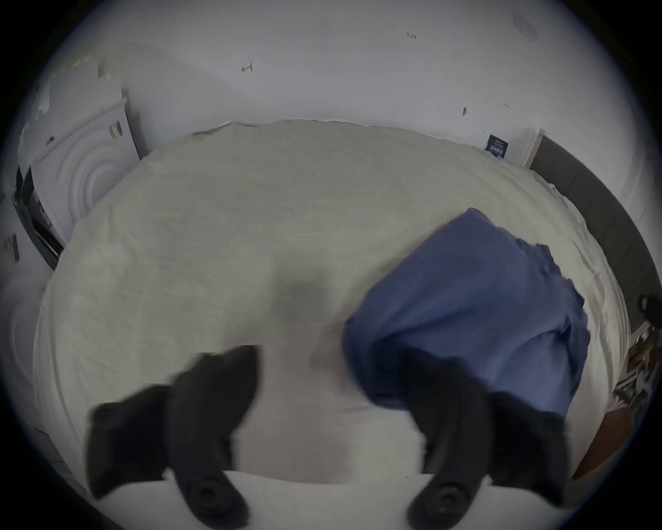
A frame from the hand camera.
ok so the surface at (357,140) and the surface at (320,223), which one is further away from the camera in this shot
The surface at (357,140).

Depth reading at the surface at (369,117) (cm)? A rough figure will do.
67 cm.

which is deeper the surface at (399,304) or the surface at (228,238)
The surface at (228,238).

Tell me the distance between the camera and the surface at (203,321). In cm, please. A rough figure will do.
14 cm.

What is the depth value of the surface at (262,295) (cm)? A rough figure will do.
16 cm.

How far is the surface at (399,304) to the surface at (262,295) (cm)? A rough figure will do.
11 cm.

